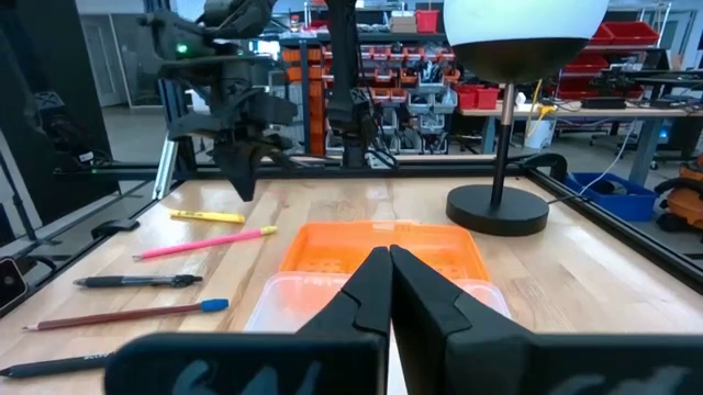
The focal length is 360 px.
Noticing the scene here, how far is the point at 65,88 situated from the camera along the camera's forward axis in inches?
94.86

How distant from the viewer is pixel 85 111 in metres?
2.566

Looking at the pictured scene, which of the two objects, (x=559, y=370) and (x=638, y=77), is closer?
(x=559, y=370)

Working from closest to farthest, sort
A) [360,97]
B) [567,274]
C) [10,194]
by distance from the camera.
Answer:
[567,274]
[360,97]
[10,194]

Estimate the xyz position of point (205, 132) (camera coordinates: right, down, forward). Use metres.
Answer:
(-0.162, -0.074, 0.392)

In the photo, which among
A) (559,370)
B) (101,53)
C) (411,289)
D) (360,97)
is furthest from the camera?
(101,53)

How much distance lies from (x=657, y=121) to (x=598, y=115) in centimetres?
73.8

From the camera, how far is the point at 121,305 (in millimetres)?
368

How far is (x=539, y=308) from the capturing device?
14.19 inches

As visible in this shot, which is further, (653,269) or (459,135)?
(459,135)

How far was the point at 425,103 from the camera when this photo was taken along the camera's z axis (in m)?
2.226

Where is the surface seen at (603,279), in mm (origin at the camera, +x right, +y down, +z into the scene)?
(291, 93, 410)

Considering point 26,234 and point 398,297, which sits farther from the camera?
point 26,234

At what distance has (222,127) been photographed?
16.28 inches

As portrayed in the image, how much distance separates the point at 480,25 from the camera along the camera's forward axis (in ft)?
1.427

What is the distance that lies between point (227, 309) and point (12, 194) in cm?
261.1

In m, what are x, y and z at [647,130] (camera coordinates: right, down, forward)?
(2.228, -0.523, 2.671)

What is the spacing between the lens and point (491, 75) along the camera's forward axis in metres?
0.481

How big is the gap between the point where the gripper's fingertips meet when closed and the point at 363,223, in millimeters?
360

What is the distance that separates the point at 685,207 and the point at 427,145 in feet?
5.581

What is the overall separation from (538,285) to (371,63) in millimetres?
2079

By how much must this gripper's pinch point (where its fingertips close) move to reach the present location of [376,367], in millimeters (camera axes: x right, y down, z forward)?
(-8, -1, -73)

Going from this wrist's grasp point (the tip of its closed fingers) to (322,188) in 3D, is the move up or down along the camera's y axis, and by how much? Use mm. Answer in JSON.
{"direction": "up", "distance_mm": 40}

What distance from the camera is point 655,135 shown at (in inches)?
104.54

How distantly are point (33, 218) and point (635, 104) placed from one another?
423.5 centimetres

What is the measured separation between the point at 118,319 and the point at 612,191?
3.049 metres

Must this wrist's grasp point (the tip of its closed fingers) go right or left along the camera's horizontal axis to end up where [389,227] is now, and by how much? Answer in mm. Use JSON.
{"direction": "right", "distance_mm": 37}
